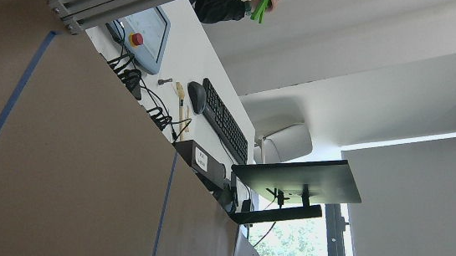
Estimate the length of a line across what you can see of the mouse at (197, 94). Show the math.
True span ≈ 9.8 cm
Edge pixels: (193, 81), (202, 110)
Apparent span = sqrt((202 - 193)^2 + (110 - 81)^2) = 30 px
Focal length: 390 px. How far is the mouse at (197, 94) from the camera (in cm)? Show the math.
Distance from the camera = focal length * true span / apparent span = 390 * 9.8 / 30 = 127.4 cm
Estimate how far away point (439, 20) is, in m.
2.182
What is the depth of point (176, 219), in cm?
85.1
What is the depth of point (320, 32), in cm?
248.3
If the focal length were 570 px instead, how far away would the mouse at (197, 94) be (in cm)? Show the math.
Distance from the camera = focal length * true span / apparent span = 570 * 9.8 / 30 = 186.2 cm
